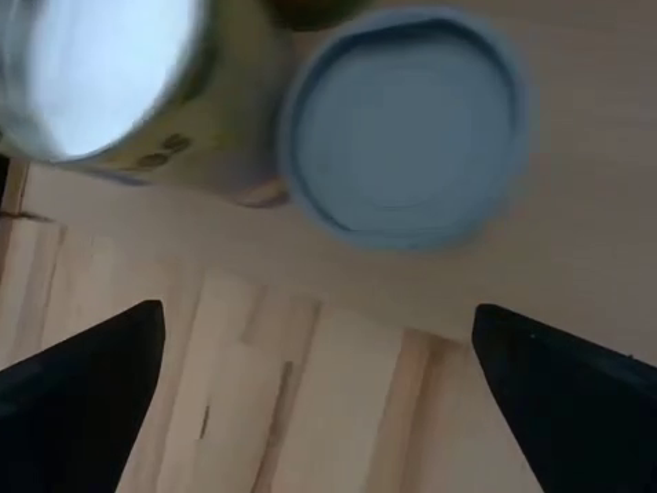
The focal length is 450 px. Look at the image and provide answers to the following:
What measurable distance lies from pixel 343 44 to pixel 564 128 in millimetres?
85

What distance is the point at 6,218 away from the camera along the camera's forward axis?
0.953 feet

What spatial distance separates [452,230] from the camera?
0.374 feet

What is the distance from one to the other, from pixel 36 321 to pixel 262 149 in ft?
0.784

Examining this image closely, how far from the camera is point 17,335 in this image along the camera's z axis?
0.282 metres

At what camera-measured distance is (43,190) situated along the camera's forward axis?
0.227 metres

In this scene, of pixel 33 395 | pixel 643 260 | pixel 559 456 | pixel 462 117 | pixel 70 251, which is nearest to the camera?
pixel 33 395

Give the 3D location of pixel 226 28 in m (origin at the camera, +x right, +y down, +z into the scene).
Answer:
(-0.023, -0.049, 0.097)

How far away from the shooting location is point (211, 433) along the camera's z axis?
24.0 cm

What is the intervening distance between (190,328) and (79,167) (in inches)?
6.34

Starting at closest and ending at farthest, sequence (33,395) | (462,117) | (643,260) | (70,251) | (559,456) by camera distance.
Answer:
(33,395)
(559,456)
(462,117)
(643,260)
(70,251)

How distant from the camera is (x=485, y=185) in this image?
0.372ft

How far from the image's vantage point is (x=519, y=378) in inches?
3.68

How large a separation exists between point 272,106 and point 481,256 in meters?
0.090

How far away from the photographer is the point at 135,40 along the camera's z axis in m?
0.092

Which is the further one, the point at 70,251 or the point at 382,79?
the point at 70,251

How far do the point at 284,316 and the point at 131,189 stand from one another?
9.9 cm

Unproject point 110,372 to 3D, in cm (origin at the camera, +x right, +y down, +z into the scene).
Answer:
(-3.8, 2.2, 7.5)

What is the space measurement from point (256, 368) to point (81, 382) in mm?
173

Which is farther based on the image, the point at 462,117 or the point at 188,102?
the point at 462,117

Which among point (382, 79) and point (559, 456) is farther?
point (382, 79)

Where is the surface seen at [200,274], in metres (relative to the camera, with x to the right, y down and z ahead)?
(-0.072, 0.016, 0.244)

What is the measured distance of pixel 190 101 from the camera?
96 millimetres
